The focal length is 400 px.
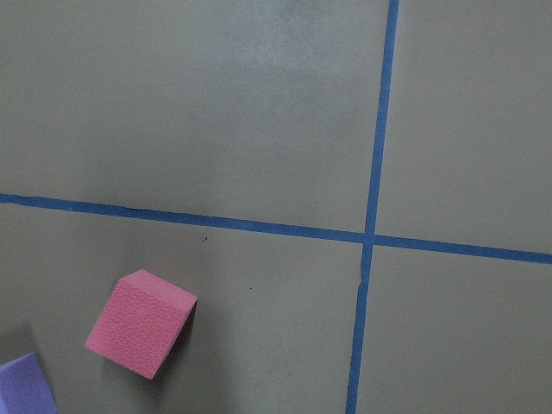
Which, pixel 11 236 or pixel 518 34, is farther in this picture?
pixel 518 34

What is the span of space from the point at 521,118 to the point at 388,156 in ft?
0.466

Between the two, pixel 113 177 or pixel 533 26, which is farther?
pixel 533 26

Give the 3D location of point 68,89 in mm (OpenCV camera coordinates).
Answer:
(-198, -111, 379)

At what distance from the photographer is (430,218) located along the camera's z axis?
15.43 inches

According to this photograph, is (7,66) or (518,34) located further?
(518,34)

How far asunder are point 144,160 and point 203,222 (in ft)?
0.267

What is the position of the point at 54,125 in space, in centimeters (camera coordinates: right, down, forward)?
(-21.0, -7.6, 37.7)

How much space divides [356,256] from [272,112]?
0.162 m

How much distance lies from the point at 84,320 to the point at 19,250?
0.293 ft

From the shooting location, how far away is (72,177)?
376 mm

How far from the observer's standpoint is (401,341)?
386 mm

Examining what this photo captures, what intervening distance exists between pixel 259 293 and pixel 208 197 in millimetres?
104

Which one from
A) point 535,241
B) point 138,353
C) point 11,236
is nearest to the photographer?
point 138,353

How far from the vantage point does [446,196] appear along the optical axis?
0.393m

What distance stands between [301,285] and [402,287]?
9.9 centimetres

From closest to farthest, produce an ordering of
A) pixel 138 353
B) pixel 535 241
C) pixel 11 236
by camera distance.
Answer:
pixel 138 353, pixel 11 236, pixel 535 241

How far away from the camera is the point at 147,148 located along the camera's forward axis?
381mm

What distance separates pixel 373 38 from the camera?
396 mm

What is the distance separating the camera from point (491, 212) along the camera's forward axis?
0.395 metres

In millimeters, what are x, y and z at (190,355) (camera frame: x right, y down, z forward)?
(-82, 141, 375)

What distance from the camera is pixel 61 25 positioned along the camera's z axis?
0.381 meters

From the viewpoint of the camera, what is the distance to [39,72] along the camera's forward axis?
1.240 feet
